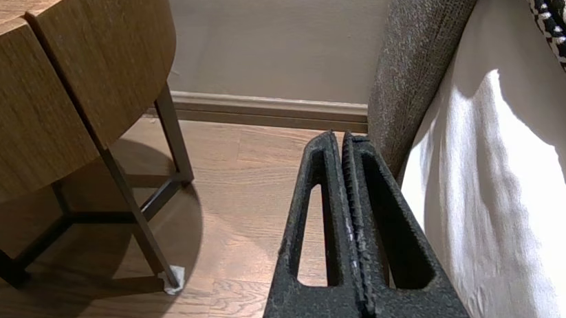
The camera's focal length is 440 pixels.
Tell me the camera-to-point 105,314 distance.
Measured from the camera, point 105,314 is 723 mm away.
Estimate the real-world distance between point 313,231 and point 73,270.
A string stretched from point 313,231 to point 73,270 would measure 428 mm.
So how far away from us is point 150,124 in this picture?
Point 150,124 is at a depth of 997 mm.
